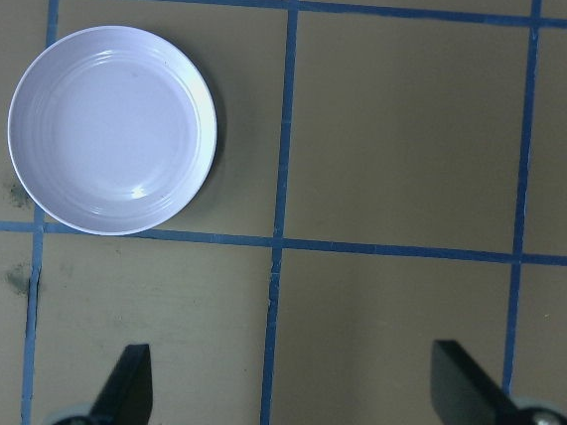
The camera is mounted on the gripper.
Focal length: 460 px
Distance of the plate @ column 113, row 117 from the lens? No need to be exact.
approx. 45 centimeters
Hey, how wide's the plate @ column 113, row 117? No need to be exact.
approx. 20 centimeters
